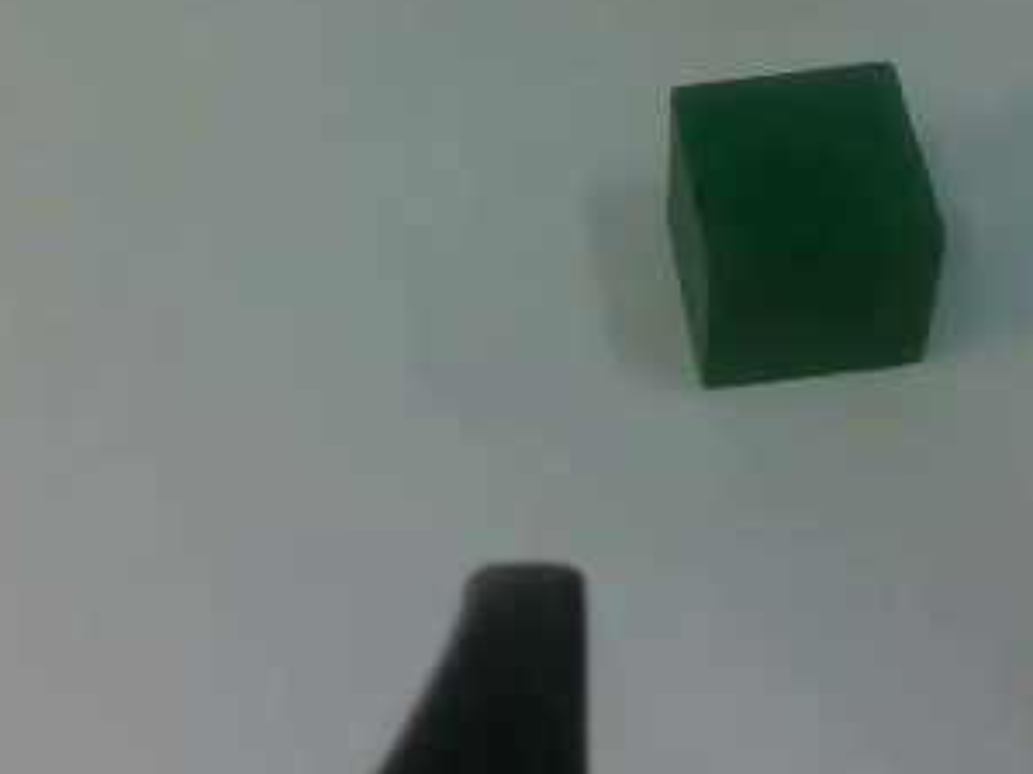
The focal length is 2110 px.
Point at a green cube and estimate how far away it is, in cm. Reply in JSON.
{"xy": [803, 198], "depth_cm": 43.5}
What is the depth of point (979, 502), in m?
0.44
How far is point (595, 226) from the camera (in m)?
0.49
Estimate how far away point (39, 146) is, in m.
0.51
